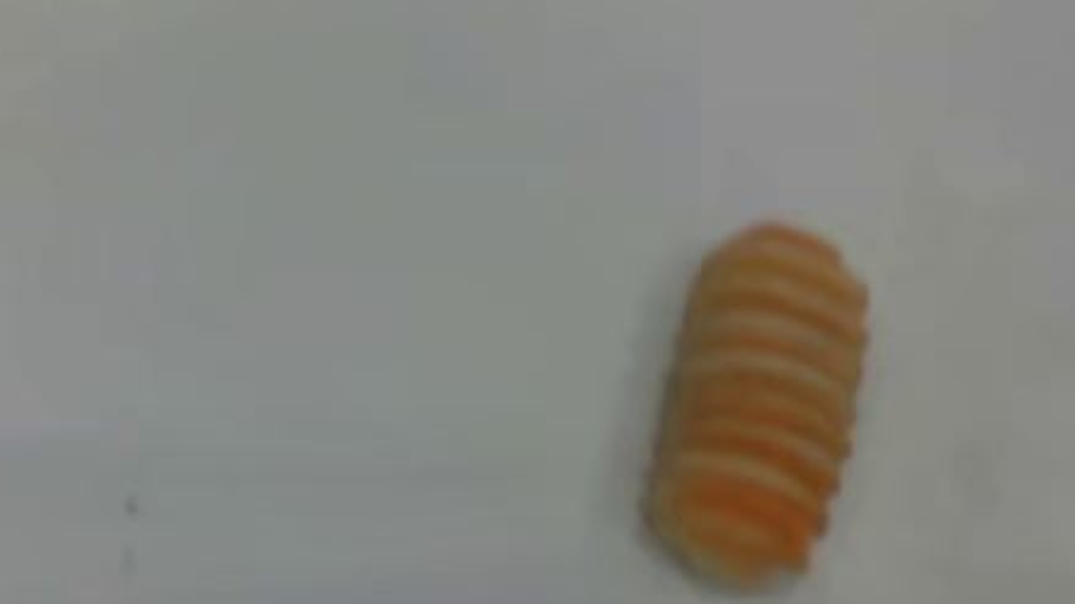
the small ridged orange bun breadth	6.2 cm.
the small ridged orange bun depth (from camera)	50.6 cm.
